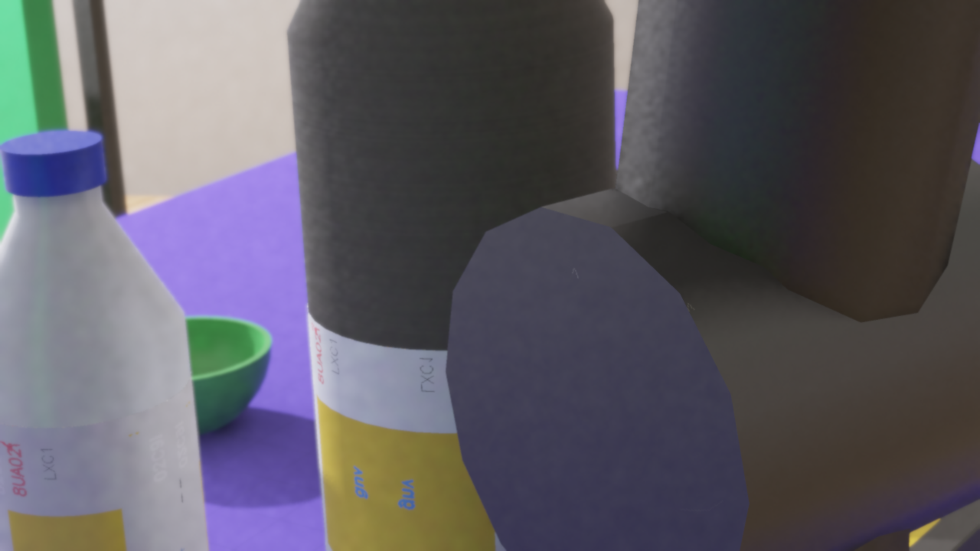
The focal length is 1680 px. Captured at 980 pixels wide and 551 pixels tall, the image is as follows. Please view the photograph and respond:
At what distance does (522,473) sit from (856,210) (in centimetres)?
9.9

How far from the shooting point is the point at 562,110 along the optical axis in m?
0.425

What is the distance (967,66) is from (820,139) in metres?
0.033

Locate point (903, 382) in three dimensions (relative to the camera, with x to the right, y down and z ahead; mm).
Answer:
(85, 22, 347)

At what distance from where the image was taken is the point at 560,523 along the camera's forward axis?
372 mm

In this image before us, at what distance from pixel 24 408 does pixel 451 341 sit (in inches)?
6.61

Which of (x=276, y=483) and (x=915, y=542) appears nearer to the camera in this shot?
(x=915, y=542)

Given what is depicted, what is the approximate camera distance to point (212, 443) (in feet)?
2.521

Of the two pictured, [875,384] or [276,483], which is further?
[276,483]

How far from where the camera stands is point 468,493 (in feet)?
1.466

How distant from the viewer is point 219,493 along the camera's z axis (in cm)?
71.7

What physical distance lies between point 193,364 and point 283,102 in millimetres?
2802

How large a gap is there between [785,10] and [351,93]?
14.0cm

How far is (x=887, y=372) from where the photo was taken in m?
0.344

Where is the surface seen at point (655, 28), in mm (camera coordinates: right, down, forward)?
(33, -50, 337)

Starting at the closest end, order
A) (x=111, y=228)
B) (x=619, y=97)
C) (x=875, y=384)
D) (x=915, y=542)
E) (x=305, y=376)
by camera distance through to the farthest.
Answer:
(x=875, y=384) → (x=111, y=228) → (x=915, y=542) → (x=305, y=376) → (x=619, y=97)

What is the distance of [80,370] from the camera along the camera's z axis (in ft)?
1.613

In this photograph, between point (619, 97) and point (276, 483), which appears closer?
point (276, 483)

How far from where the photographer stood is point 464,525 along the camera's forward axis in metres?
0.450

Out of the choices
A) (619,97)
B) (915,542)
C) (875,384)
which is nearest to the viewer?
(875,384)

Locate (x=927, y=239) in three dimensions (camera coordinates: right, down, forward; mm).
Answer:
(89, -7, 342)

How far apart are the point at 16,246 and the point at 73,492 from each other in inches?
2.96

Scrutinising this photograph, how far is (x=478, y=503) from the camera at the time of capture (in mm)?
448
